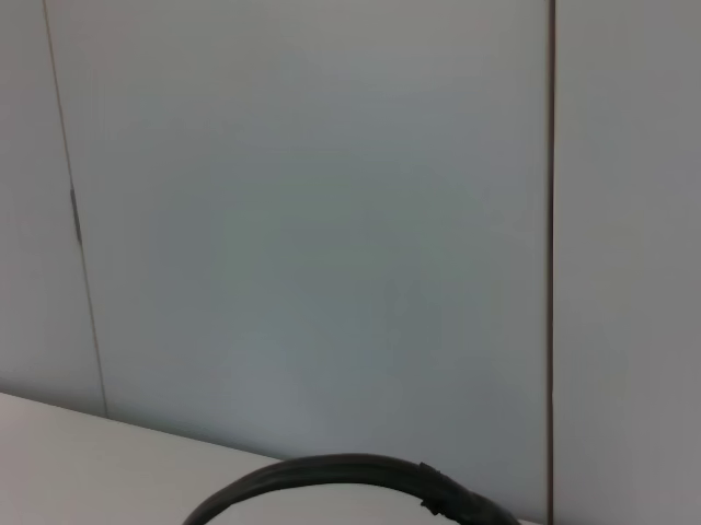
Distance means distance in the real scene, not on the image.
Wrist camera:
| Euclidean the spot at (138, 377)–the spot at (684, 73) | 46.9 centimetres |
| the spot at (138, 377) depth estimate | 57.6 centimetres |
| point-to-point distance the spot at (367, 133)–the spot at (324, 166) | 3.9 centimetres |
| distance to the spot at (464, 244) minus distance to the spot at (684, 73) | 7.7 centimetres |
